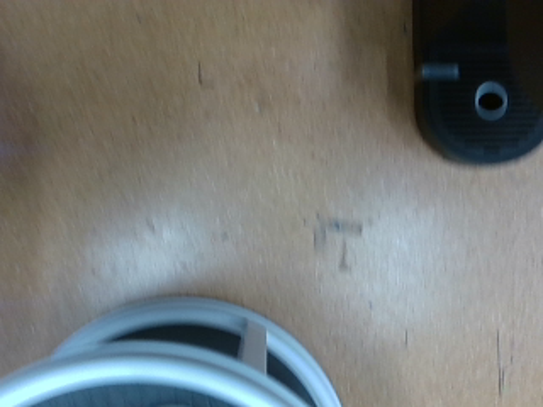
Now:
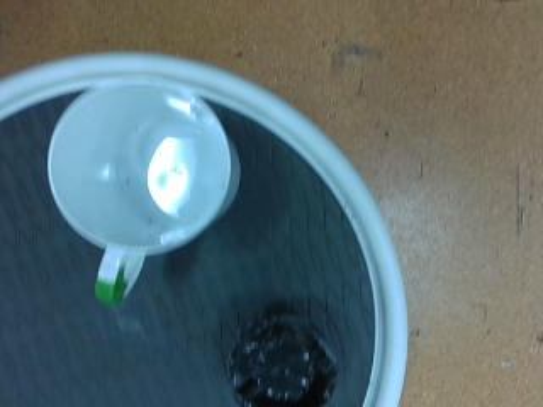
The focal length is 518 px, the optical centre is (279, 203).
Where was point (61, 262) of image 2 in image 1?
out of view
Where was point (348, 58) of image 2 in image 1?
[329, 232]
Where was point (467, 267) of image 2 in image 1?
out of view
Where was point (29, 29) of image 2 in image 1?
[19, 223]
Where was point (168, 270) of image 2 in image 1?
out of view
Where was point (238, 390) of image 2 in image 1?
out of view
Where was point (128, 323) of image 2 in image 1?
out of view
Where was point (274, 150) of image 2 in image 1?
out of view
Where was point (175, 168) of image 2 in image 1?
out of view
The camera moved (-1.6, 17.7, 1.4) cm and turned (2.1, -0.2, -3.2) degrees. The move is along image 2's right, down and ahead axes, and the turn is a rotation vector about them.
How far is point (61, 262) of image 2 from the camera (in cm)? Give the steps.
Match in image 1: out of view, so can't triangulate
Depth ≈ 28.9 cm
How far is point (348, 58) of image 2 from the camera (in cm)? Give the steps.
Match in image 1: (329, 232)
Lens distortion: small
Without the rotation = (329, 232) rotated by (-2.1, 0.2, 3.2) degrees = (329, 254)
Shift in y = 254 - 58 = 196 px
Pixels from centre = 254 - 203 = 51 px
Depth = (focal length * move down - pixels from centre * move ahead) / shift = (518 * 17.7 - 51 * 1.4) / 196 = (9168.6 - 71.4) / 196 = 9097.2 / 196 = 46.4 cm
